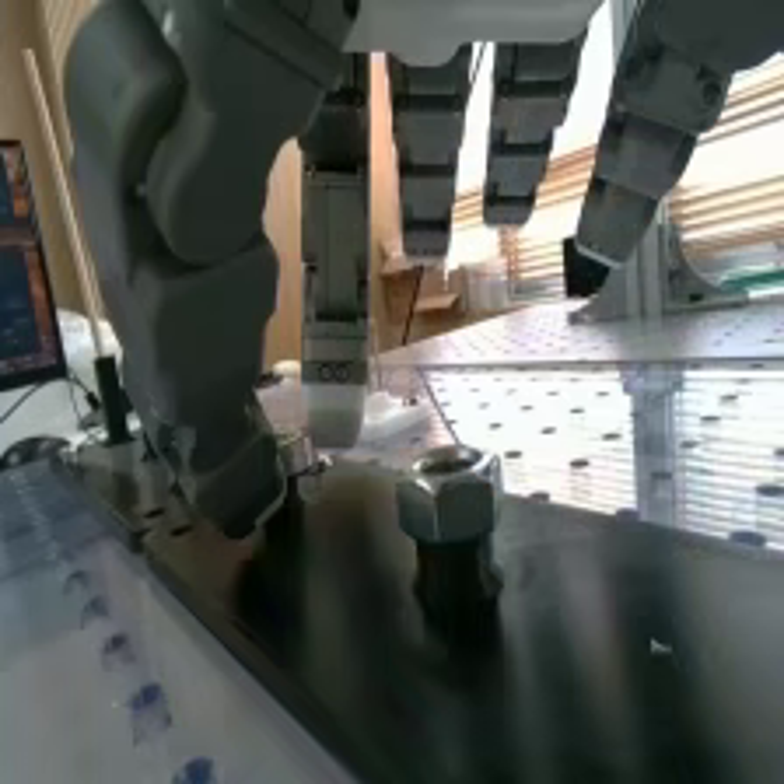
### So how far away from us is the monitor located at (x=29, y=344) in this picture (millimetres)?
Approximately 824 mm.

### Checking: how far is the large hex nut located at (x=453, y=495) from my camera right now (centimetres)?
Looks like 8.4 cm.

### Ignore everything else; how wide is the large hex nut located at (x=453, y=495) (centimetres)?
1.9 cm wide.

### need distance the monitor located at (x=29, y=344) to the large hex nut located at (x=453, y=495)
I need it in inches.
Around 38.8 in.

